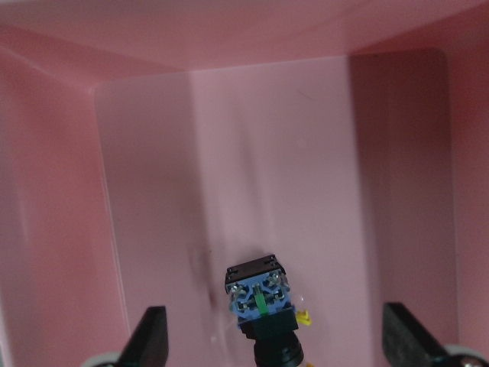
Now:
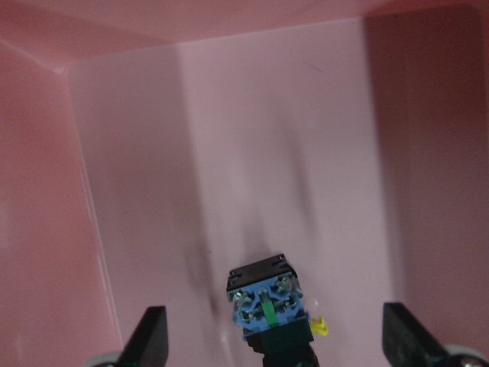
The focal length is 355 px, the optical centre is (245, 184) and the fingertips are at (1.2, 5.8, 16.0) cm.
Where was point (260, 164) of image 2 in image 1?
[257, 176]
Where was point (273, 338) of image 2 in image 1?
[264, 325]
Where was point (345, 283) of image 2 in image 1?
[327, 281]
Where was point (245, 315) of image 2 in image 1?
[240, 306]
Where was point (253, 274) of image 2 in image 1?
[248, 270]
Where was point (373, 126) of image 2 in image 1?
[354, 147]
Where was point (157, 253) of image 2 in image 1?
[164, 251]
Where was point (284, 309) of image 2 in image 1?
[274, 301]
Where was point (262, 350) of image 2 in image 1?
[254, 336]
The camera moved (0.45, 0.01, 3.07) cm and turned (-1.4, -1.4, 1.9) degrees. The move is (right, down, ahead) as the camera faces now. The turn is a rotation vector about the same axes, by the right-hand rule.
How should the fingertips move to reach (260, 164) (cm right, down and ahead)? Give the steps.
Match in image 1: (257, 176)
Lens distortion: small
Corrected for the turn = (257, 176) rotated by (1.4, 1.4, -1.9) degrees = (265, 167)
Shift in x = 265 - 260 = 5 px, too small to triangulate
Depth by eye: about 19.4 cm
Right of the camera = (x - centre x) * depth / focal length = (260 - 245) * 19.4 / 355 = 0.8 cm
Down from the camera = (y - centre y) * depth / focal length = (164 - 184) * 19.4 / 355 = -1.1 cm
Offset = (right, down, depth) - fingertips = (0.8, -1.1, 19.4) - (1.2, 5.8, 16.0) = (-0.4, -6.9, 3.4) cm
Between the fingers? no
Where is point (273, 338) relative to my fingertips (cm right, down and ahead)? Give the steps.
Match in image 1: (264, 325)
Lens distortion: small
Corrected for the turn = (264, 325) rotated by (1.4, 1.4, -1.9) degrees = (277, 314)
Shift in y = 314 - 338 = -24 px
Pixels from centre = 314 - 184 = 130 px
Depth = (focal length * move down - pixels from centre * move ahead) / shift = (355 * 0.01 - 130 * 3.07) / (-24) = (3.55 - 399.1) / (-24) = -395.55 / (-24) = 16.5 cm
Right of the camera = (x - centre x) * depth / focal length = (273 - 245) * 16.5 / 355 = 1.3 cm
Down from the camera = (y - centre y) * depth / focal length = (338 - 184) * 16.5 / 355 = 7.2 cm
Offset = (right, down, depth) - fingertips = (1.3, 7.2, 16.5) - (1.2, 5.8, 16.0) = (0.1, 1.4, 0.5) cm
Between the fingers? maybe
